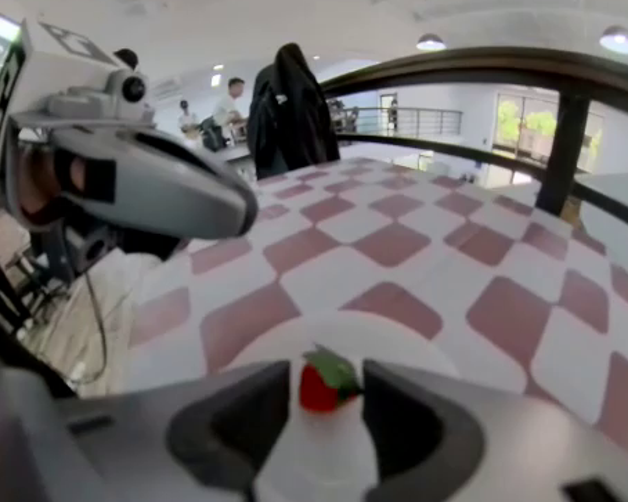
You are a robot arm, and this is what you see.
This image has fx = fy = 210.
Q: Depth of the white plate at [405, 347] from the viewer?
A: 12.1 cm.
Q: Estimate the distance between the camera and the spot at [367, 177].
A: 44.2 cm.
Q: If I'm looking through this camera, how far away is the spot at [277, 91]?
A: 54.6 cm.
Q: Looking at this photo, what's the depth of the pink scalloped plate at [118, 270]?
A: I can't see the pink scalloped plate here.
